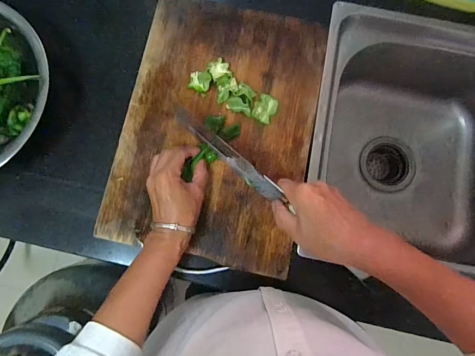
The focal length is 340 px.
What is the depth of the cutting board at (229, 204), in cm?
49.2
